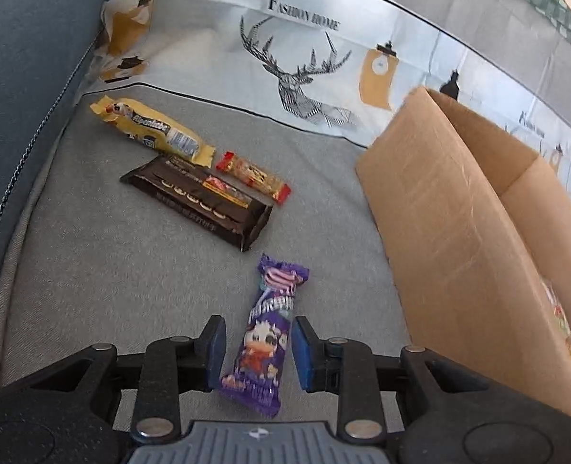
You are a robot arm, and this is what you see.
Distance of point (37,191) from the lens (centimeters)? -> 22.7 centimeters
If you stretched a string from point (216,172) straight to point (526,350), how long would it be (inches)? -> 11.3 inches
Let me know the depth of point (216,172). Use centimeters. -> 31.3 centimeters
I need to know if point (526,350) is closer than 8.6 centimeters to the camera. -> no
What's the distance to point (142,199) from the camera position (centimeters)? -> 26.4 centimeters
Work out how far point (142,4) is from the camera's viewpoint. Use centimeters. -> 33.7 centimeters
